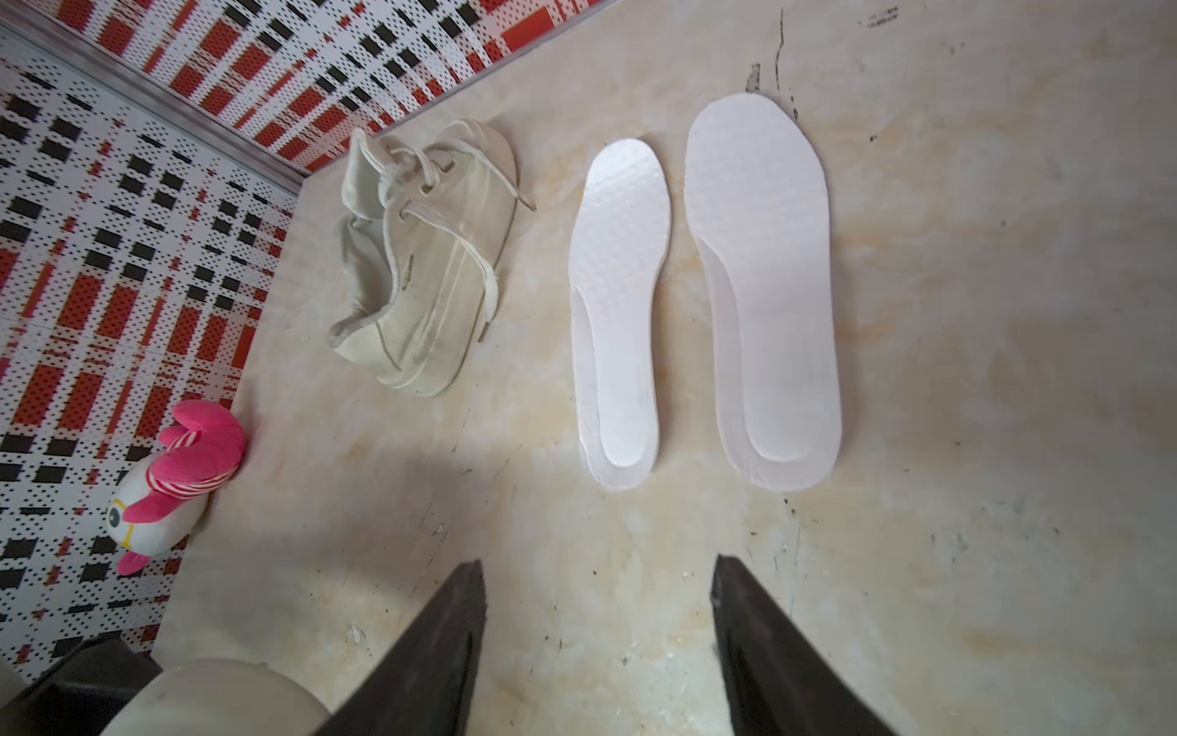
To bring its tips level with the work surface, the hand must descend 147 mm.
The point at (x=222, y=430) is 34 mm above the work surface.
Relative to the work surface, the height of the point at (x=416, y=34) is 48 mm.
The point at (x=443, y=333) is 28 mm above the work surface.
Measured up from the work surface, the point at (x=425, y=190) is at 78 mm.
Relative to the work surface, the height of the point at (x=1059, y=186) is 0 mm.
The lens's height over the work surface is 239 mm.
